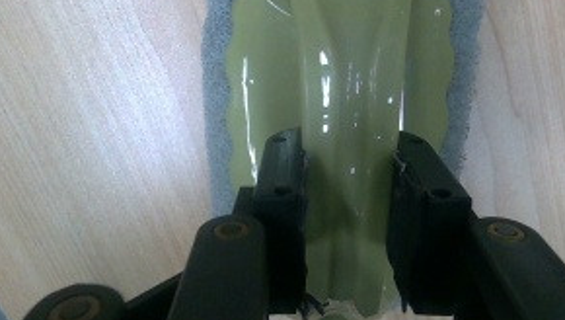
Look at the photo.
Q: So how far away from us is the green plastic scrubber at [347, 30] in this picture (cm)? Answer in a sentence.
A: Its depth is about 8.3 cm.
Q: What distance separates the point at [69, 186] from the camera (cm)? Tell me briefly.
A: Depth: 19.0 cm.
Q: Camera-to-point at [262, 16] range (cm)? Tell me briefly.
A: 9.2 cm or so.
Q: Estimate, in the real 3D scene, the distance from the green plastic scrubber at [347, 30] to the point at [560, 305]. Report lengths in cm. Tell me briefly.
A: 5.8 cm
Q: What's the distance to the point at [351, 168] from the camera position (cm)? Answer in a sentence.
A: I'd estimate 9.0 cm.
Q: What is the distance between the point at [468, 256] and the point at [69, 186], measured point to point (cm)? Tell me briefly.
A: About 17.3 cm, straight-line.
